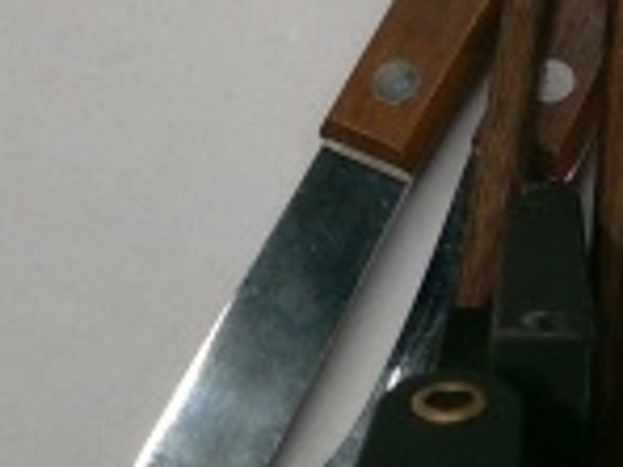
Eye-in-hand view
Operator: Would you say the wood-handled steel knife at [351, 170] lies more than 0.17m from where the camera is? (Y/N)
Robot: N
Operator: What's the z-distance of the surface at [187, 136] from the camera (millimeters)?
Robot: 132mm
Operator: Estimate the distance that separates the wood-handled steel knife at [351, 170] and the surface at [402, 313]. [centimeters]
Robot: 1.9cm
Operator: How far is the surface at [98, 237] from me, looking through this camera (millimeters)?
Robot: 131mm
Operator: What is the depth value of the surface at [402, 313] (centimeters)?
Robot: 11.4cm
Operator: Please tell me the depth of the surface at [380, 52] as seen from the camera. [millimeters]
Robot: 117mm
